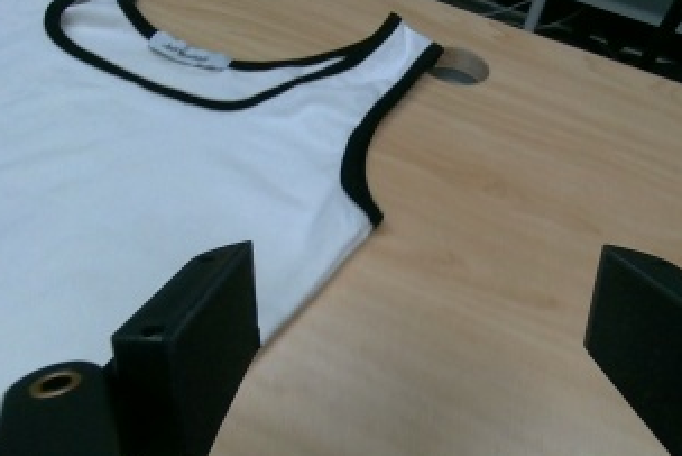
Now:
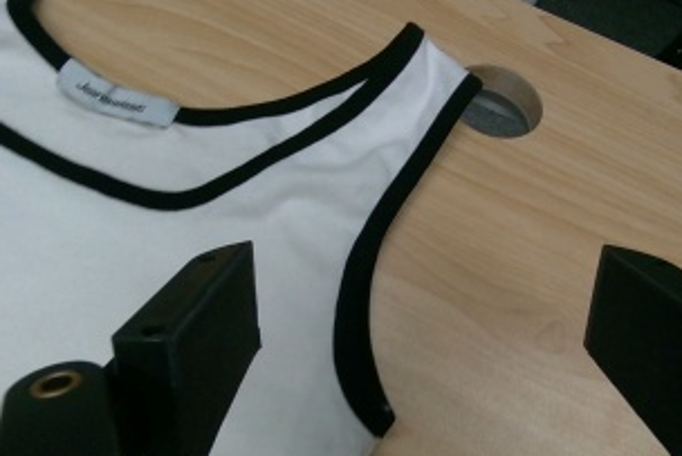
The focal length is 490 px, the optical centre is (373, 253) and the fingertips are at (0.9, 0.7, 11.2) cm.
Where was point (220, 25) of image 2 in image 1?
[259, 20]
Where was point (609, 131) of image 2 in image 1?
[539, 84]
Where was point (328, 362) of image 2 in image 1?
[336, 182]
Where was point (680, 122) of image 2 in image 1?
[593, 81]
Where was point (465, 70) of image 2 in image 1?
[432, 42]
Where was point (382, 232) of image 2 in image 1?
[374, 125]
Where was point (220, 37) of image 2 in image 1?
[259, 26]
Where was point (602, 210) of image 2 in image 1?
[535, 125]
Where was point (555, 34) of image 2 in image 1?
[498, 32]
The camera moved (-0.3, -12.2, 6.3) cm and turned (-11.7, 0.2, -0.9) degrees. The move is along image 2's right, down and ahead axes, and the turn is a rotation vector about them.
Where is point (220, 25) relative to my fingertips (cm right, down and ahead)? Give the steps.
Same point in image 1: (259, 20)
Lens distortion: small
Corrected for the turn = (259, 20) rotated by (11.7, -0.2, 0.9) degrees = (247, -120)
Shift in y = -120 − 25 = -145 px
Pixels from centre = -120 − 253 = -373 px
Depth = (focal length × move down − pixels from centre × move ahead) / shift = (490 × (-12.2) − (-373) × 6.3) / (-145) = (-5978 − (-2349.9)) / (-145) = -3628.1 / (-145) = 25.0 cm
Right of the camera = (x − centre x) × depth / focal length = (220 − 373) × 25.0 / 490 = -7.8 cm
Down from the camera = (y − centre y) × depth / focal length = (25 − 253) × 25.0 / 490 = -11.6 cm
Offset = (right, down, depth) − fingertips = (-7.8, -11.6, 25.0) − (0.9, 0.7, 11.2) = (-8.7, -12.3, 13.8) cm
Would closing now pinch that exact spot? no
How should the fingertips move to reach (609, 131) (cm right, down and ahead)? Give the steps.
Same point in image 1: (539, 84)
Lens distortion: small
Corrected for the turn = (539, 84) rotated by (11.7, -0.2, 0.9) degrees = (557, -35)
Shift in y = -35 − 131 = -166 px
Pixels from centre = -35 − 253 = -288 px
Depth = (focal length × move down − pixels from centre × move ahead) / shift = (490 × (-12.2) − (-288) × 6.3) / (-166) = (-5978 − (-1814.4)) / (-166) = -4163.6 / (-166) = 25.1 cm
Right of the camera = (x − centre x) × depth / focal length = (609 − 373) × 25.1 / 490 = 12.1 cm
Down from the camera = (y − centre y) × depth / focal length = (131 − 253) × 25.1 / 490 = -6.2 cm
Offset = (right, down, depth) − fingertips = (12.1, -6.2, 25.1) − (0.9, 0.7, 11.2) = (11.2, -6.9, 13.9) cm
Would closing now pinch that exact spot? no
